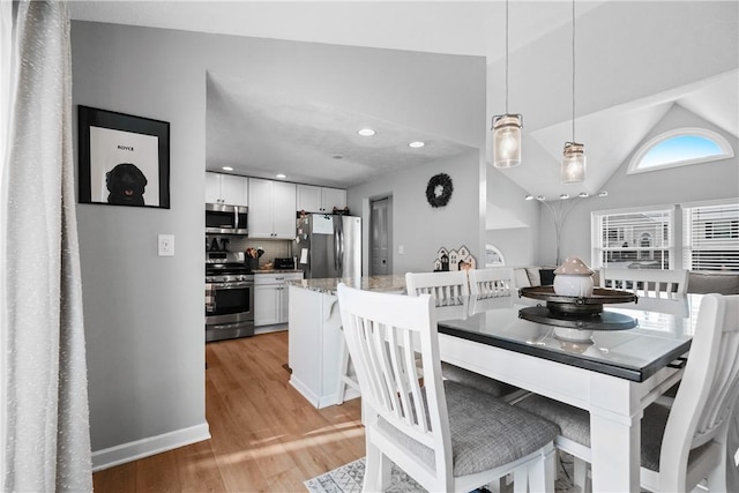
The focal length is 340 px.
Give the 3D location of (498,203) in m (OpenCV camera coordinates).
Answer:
(2.64, -0.88, 6.92)

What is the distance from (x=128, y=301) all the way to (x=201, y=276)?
360 mm

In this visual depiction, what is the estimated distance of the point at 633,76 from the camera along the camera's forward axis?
3.64 meters

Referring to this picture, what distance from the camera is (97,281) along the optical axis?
1.67m

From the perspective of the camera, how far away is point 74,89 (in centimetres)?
163

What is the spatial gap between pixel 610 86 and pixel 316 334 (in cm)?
421

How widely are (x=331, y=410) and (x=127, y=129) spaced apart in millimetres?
2082

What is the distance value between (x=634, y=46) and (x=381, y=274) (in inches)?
151

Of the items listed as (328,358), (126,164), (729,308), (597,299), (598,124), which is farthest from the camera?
(598,124)

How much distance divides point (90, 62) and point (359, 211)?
379 cm

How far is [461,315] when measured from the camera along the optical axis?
146cm

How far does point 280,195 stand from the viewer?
4910 millimetres

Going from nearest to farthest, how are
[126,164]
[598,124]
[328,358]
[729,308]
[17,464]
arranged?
1. [729,308]
2. [17,464]
3. [126,164]
4. [328,358]
5. [598,124]

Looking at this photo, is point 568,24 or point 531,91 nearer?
point 568,24

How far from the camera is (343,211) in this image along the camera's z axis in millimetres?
5355

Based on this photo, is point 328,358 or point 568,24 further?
point 568,24

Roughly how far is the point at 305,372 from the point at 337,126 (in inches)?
78.4

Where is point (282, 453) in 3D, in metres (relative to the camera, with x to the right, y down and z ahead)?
(-0.47, 1.12, 1.82)

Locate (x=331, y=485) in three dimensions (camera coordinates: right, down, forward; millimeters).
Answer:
(-174, 1107, 1561)

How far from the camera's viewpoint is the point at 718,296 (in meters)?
0.82

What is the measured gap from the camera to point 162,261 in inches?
72.4

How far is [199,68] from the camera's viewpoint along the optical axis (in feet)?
6.38

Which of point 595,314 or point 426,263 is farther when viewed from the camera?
point 426,263
